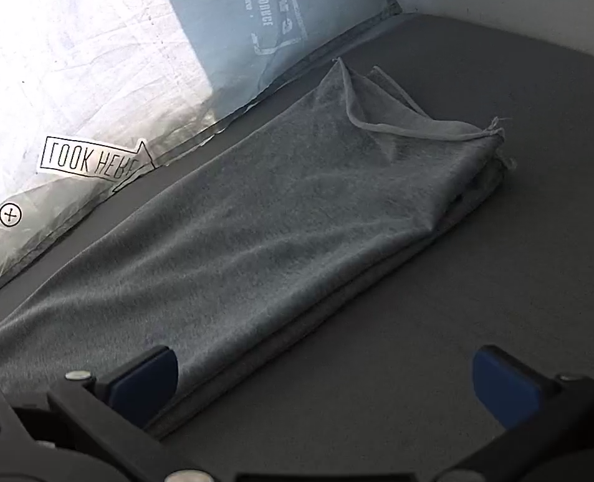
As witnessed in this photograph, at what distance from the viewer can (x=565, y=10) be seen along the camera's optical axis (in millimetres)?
299

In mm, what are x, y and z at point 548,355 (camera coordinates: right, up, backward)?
(115, -54, -188)

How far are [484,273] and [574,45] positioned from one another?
0.239m

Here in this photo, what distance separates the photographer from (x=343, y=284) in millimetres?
255

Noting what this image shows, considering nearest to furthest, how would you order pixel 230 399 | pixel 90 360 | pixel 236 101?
1. pixel 230 399
2. pixel 90 360
3. pixel 236 101

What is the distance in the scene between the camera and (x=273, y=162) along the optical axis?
1.208ft

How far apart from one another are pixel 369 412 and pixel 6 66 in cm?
44.3

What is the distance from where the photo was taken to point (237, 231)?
1.095 ft

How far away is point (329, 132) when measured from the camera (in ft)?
1.207

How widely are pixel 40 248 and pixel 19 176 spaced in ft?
0.273

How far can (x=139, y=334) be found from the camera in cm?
30.6

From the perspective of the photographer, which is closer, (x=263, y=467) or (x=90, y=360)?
(x=263, y=467)

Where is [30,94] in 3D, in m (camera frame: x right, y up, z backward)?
(-0.275, 0.147, -0.404)

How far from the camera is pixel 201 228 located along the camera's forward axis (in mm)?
347

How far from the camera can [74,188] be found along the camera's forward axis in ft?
1.538

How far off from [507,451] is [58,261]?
1.522 feet

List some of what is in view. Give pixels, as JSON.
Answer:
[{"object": "hem", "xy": [419, 127]}]

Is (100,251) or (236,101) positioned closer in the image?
(100,251)
